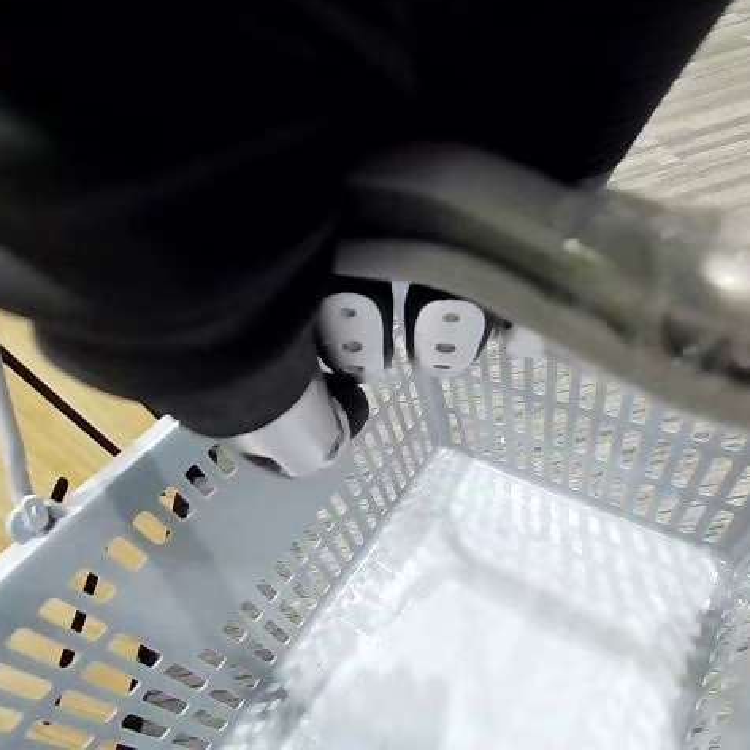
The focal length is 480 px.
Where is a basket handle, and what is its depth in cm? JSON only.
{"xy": [652, 292], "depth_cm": 5.9}
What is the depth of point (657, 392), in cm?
6.6
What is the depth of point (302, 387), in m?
0.085
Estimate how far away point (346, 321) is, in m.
0.092
